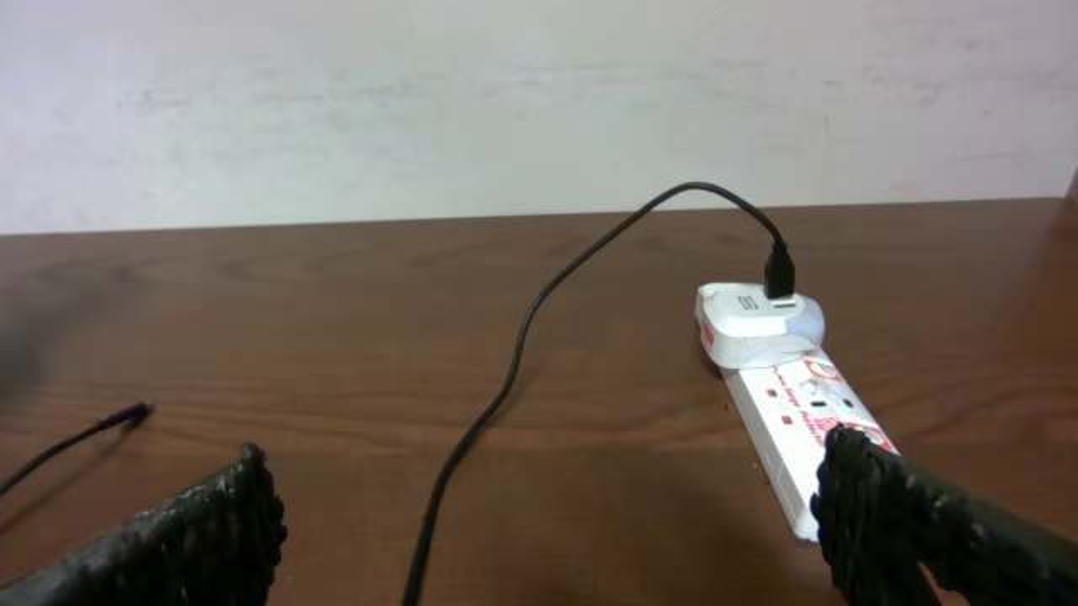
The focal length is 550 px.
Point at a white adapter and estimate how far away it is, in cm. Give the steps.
Pixel: (762, 335)
Endpoints: (745, 420), (839, 375)
Span in pixels = sqrt((839 - 745)^2 + (420 - 375)^2) = 104 px
Real span ≈ 6.3 cm
Distance = focal length * real span / span in pixels = 550 * 6.3 / 104 = 33.3 cm
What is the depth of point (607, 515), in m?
0.28
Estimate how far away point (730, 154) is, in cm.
58.1
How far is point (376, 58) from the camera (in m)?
0.54
